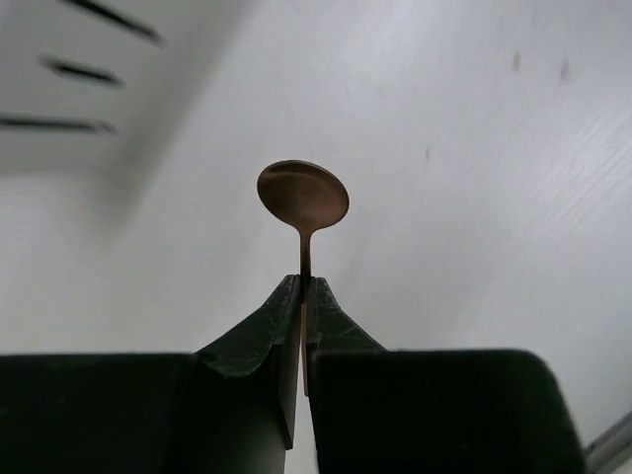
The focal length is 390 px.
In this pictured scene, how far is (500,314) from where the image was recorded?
25.3 centimetres

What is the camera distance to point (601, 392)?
25.5 cm

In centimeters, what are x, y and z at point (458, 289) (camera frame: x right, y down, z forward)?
(9.2, 3.1, 25.4)

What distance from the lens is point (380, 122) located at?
0.23m

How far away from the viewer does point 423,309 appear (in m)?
0.26

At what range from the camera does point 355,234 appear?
0.26 meters

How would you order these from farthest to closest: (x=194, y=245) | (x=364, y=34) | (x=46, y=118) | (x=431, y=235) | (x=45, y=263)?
(x=45, y=263) > (x=194, y=245) > (x=431, y=235) > (x=364, y=34) > (x=46, y=118)

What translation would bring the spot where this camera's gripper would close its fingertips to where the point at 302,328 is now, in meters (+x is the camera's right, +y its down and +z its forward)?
(0.000, 0.014, -0.012)

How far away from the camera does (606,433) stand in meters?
0.26

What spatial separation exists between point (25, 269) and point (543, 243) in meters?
0.39

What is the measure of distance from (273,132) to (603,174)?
0.651ft

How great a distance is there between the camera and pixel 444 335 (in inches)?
10.38

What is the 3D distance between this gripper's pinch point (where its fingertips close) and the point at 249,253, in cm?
13.1

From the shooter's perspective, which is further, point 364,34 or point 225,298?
point 225,298

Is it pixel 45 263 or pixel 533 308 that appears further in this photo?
pixel 45 263

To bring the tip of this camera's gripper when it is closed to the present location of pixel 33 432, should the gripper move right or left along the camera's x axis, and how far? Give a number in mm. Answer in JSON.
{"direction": "left", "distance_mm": 16}

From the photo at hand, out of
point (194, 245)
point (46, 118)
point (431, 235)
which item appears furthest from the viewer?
point (194, 245)

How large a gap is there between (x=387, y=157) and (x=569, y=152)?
104 millimetres

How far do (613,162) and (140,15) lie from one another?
0.27 metres

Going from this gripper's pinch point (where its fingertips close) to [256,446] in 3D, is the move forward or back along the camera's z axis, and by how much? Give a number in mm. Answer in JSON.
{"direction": "back", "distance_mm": 86}

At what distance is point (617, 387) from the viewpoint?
0.25 metres

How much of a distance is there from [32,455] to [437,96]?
240 mm

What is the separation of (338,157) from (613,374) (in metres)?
0.23

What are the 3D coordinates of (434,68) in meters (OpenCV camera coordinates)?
(0.067, -0.100, 0.222)

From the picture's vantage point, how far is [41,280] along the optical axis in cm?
31.4

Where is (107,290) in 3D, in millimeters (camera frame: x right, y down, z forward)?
(-168, 38, 305)

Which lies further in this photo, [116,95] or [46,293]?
[46,293]
